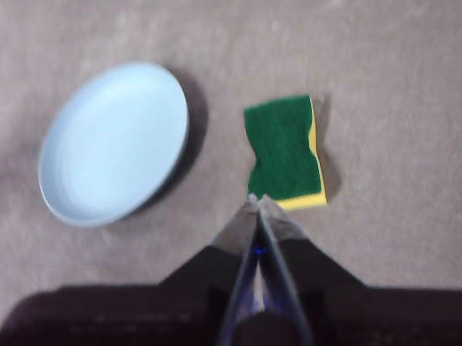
Input: What is the longest measurement of the sponge?
Output: 0.103m
Input: Grasp planning: width of the sponge?
Output: 0.055m
